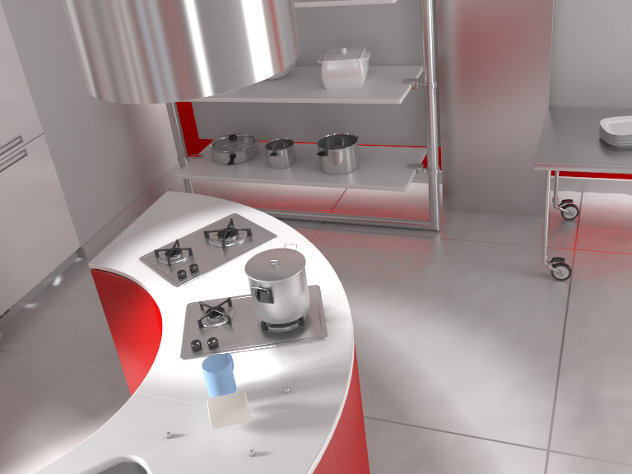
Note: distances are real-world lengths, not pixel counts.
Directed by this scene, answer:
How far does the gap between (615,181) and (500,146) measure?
0.81 m

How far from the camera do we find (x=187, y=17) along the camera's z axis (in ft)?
5.91

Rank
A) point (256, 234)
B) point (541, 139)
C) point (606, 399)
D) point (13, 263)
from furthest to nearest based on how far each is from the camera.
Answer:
point (13, 263) → point (541, 139) → point (606, 399) → point (256, 234)

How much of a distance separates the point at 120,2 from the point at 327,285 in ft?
3.71

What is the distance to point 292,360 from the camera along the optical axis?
2144 mm

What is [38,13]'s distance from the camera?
4.06m

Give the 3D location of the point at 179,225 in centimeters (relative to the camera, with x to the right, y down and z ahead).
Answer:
(-56, -5, 296)

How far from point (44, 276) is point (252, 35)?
2877 mm

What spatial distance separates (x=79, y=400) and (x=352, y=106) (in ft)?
7.71

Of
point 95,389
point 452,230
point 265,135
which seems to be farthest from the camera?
point 265,135

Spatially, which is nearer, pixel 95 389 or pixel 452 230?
pixel 95 389

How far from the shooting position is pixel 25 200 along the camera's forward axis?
407 centimetres

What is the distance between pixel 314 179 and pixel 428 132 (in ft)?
2.29

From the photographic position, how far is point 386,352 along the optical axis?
3.48m

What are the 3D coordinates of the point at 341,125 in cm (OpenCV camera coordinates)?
(16, -70, 462)

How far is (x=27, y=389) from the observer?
3548mm

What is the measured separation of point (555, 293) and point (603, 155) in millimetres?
727

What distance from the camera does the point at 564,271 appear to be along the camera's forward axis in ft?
12.4

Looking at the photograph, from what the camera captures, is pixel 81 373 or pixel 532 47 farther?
pixel 532 47

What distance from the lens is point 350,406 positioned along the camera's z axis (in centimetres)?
206

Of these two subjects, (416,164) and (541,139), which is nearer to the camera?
(541,139)

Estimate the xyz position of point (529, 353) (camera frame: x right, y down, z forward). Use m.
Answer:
(0.98, 0.53, 3.37)

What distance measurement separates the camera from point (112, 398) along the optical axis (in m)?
3.42
